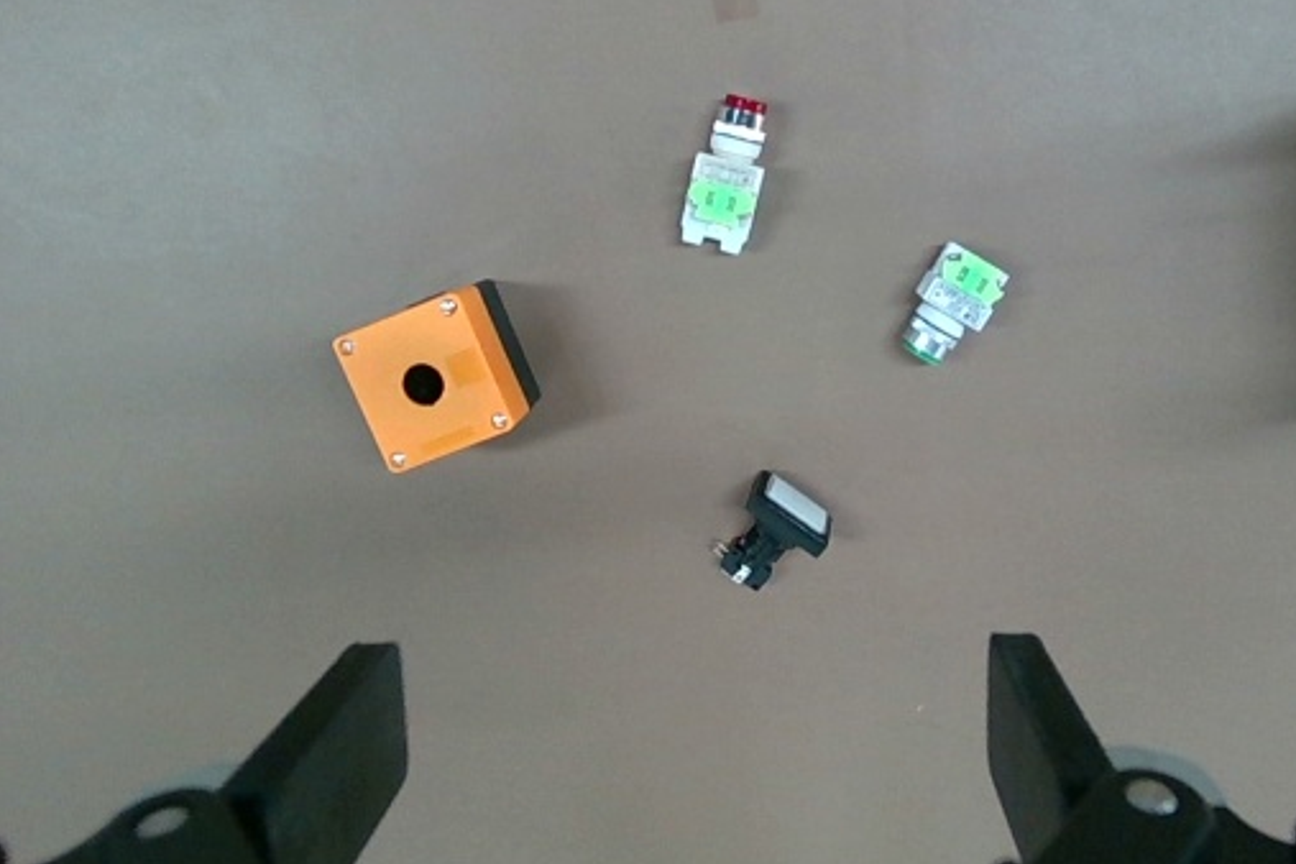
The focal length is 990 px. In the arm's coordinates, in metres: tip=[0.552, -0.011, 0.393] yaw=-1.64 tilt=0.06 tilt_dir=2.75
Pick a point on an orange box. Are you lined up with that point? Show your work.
Orange box: pixel (440, 379)
Spot straight below the gripper: (760, 292)
Error right in the picture ≈ -0.167 m
Error up in the picture ≈ -0.035 m
Picture right, in the arm's axes = (cos(yaw), sin(yaw)) = (cos(-1.64), sin(-1.64)) = (-0.069, -0.998)
Picture up, in the arm's axes = (-sin(yaw), cos(yaw)) = (0.998, -0.069)
Move = error right · picture right + error up · picture up = -0.167 · (-0.069, -0.998) + (-0.035) · (0.998, -0.069) = (-0.023, 0.169) m
Goal = tip + move = (0.552, -0.011) + (-0.023, 0.169) = (0.529, 0.158) m
Length of the move = √((-0.023)² + 0.169²) = 0.171 m
Lined up (within 0.02 m)? 0.171 ≥ 0.02, so no
